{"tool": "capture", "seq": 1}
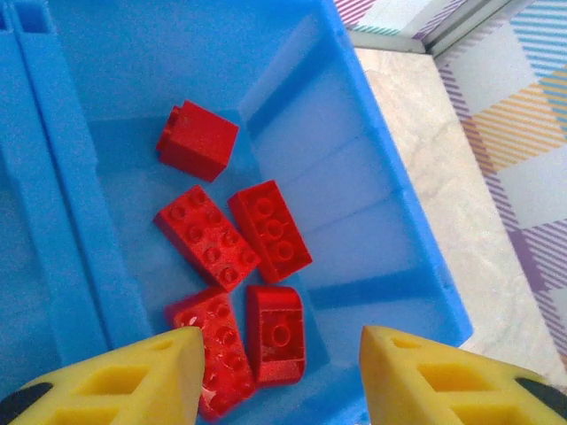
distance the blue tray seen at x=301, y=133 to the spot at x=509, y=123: 397 millimeters
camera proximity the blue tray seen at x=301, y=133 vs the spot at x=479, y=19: the blue tray seen at x=301, y=133
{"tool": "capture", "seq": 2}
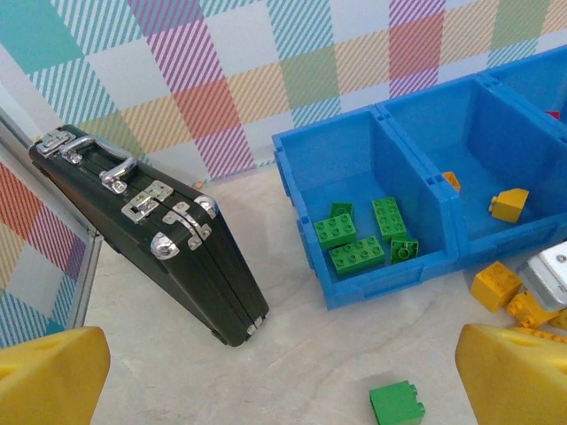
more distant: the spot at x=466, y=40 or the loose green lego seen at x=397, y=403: the spot at x=466, y=40
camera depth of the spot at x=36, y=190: 569 millimeters
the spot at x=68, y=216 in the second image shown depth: 628 millimeters
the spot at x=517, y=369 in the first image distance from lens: 66 millimeters
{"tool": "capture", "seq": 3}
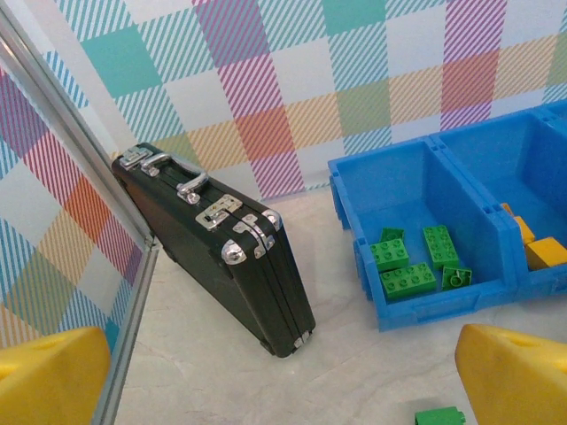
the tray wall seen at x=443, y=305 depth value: 379 millimeters
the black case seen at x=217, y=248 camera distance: 301 millimeters
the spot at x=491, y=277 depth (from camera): 396 millimeters
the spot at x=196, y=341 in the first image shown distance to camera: 85 millimeters
